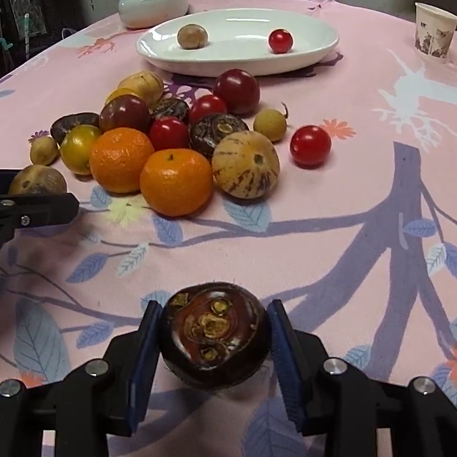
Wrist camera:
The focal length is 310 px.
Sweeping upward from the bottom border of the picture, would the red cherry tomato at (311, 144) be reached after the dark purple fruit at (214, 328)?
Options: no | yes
yes

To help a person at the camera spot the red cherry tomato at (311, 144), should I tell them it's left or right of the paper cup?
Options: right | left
left

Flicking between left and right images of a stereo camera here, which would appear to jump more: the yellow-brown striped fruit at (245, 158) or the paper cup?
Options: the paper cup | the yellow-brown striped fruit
the yellow-brown striped fruit

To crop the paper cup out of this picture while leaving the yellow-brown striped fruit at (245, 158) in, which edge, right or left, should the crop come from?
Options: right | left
right

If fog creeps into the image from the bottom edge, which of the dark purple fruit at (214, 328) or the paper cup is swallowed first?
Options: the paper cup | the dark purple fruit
the dark purple fruit

